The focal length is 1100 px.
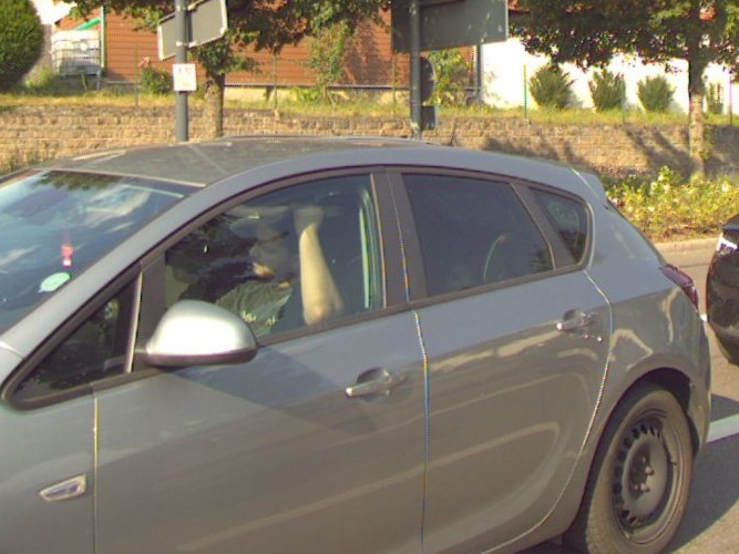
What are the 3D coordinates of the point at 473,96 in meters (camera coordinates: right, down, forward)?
(2.81, -4.69, 29.49)

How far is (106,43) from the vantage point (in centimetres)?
2527

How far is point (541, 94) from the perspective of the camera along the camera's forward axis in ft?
98.0

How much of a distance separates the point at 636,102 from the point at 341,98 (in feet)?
31.6

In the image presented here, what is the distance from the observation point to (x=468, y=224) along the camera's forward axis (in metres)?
3.98

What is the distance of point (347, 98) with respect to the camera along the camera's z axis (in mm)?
28062

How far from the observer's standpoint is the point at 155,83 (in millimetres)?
25310

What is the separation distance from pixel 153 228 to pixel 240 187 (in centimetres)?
33

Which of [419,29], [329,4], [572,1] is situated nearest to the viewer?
[329,4]

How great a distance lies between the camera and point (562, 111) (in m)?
28.9

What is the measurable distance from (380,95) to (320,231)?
25593 mm

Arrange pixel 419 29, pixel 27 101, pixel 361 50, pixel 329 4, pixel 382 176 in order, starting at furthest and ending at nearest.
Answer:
pixel 361 50 > pixel 27 101 > pixel 419 29 > pixel 329 4 > pixel 382 176

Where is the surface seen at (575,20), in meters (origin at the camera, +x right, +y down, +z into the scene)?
(3.74, -4.50, 19.79)

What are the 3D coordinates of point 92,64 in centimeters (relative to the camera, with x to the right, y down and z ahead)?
(-651, -478, 2523)

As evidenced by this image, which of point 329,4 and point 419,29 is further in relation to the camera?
point 419,29

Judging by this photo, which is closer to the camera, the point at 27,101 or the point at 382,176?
the point at 382,176

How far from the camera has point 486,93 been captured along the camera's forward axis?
29.9 meters

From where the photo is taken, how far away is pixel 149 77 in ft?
83.4

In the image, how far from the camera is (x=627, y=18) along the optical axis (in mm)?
17807

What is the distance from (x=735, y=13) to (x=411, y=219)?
1600 centimetres

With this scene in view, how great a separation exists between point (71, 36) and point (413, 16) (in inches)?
497

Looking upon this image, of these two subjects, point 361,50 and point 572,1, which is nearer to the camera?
point 572,1

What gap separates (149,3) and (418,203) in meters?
10.3
